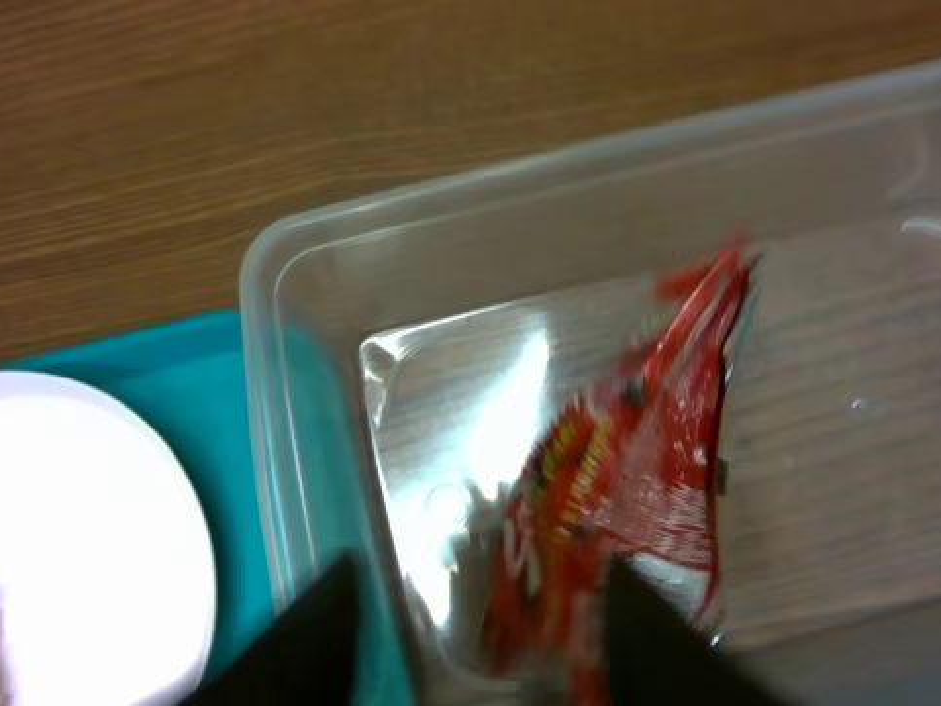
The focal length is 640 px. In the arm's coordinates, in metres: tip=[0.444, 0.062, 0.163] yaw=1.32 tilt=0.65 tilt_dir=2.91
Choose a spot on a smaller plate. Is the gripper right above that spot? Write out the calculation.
Smaller plate: at (28, 506)
Spot straight below the gripper: (485, 528)
Gap right in the image ≈ -0.191 m
Gap up in the image ≈ 0.006 m
Image right, in the arm's axes = (cos(yaw), sin(yaw)) = (cos(1.32), sin(1.32)) = (0.248, 0.969)
Image up, in the arm's axes = (-sin(yaw), cos(yaw)) = (-0.969, 0.248)
Move = gap right * image right + gap up * image up = -0.191 * (0.248, 0.969) + 0.006 * (-0.969, 0.248) = (-0.053, -0.184) m
Goal = tip + move = (0.444, 0.062) + (-0.053, -0.184) = (0.391, -0.122) m
Distance to move = sqrt((-0.053)^2 + (-0.184)^2) = 0.191 m
Lined up (within 0.02 m)? 0.191 >= 0.02, so no
